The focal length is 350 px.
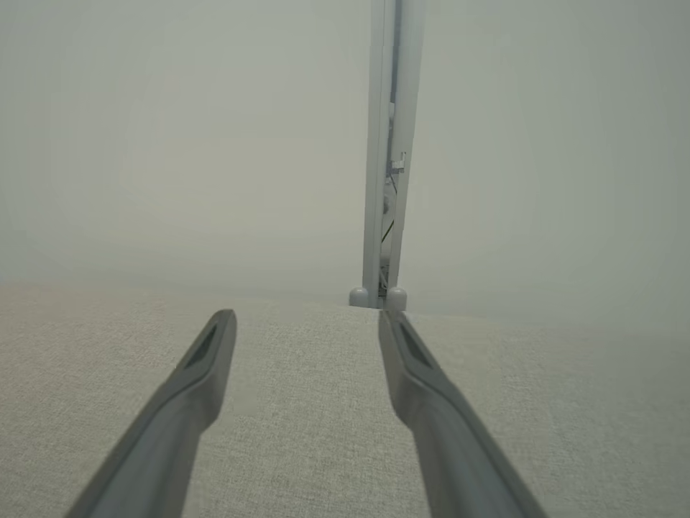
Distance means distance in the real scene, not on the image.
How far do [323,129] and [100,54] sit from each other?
413 mm

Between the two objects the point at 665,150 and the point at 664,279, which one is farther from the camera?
the point at 664,279

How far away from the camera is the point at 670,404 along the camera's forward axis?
0.304 meters

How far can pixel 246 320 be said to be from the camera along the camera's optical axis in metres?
0.391

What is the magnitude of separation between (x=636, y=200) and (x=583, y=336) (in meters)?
0.344

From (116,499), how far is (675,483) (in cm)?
33.4

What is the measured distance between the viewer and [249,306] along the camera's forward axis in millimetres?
427

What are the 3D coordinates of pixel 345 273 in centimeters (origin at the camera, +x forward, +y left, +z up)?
(72.4, 0.2, -3.0)

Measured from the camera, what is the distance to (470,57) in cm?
56.4

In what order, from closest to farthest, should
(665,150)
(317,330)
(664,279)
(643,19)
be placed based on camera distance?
(317,330)
(643,19)
(665,150)
(664,279)

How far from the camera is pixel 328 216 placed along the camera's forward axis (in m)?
0.677

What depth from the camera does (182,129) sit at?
0.631 m

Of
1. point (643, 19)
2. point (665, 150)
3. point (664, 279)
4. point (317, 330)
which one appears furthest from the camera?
point (664, 279)

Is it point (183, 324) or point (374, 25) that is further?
point (374, 25)

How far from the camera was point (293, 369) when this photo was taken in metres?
0.314

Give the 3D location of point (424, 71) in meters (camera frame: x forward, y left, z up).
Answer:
(0.579, -0.118, 0.285)

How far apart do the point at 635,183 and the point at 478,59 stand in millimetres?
312

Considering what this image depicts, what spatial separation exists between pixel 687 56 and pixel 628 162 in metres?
0.147

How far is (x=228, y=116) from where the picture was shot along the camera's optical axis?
61.8 cm

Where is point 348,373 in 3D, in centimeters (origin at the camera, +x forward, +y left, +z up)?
(31.3, -0.2, -10.2)

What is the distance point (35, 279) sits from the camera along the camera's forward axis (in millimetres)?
785

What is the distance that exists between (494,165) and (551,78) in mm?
135

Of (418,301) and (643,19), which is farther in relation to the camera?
(418,301)
